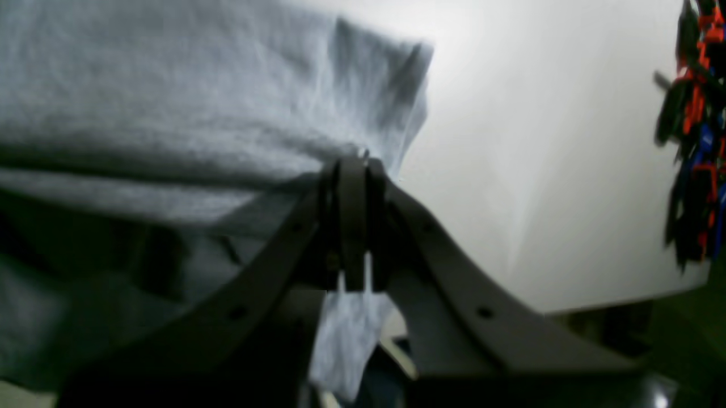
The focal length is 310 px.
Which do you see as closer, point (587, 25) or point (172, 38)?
point (172, 38)

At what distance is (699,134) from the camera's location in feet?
1.38

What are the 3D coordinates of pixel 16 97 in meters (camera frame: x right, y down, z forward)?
(-0.133, -0.041, 0.116)

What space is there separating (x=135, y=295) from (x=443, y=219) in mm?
211

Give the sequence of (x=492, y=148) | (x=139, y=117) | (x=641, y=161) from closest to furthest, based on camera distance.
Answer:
(x=139, y=117) < (x=492, y=148) < (x=641, y=161)

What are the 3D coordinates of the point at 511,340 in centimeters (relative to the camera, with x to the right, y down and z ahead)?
(2.4, 2.3, 5.1)

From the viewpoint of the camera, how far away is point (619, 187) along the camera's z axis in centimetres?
38.8

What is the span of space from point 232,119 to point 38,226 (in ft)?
0.32

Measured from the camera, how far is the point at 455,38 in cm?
24.4

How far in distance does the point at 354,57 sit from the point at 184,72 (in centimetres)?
8.9

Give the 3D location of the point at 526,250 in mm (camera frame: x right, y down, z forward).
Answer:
(169, 48, 324)

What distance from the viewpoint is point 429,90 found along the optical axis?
0.24 metres

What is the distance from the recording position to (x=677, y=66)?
0.42 m

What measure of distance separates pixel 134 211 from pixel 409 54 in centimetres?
16.7

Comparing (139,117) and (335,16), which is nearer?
(139,117)

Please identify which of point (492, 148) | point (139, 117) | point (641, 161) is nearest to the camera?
point (139, 117)

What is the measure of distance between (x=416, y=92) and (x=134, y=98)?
5.80 inches

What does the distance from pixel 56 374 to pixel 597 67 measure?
1.650 ft

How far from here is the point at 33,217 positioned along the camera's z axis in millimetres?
134

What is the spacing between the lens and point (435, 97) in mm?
241

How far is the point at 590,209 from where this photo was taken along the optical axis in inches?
14.46

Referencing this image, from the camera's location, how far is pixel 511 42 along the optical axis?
0.27 meters
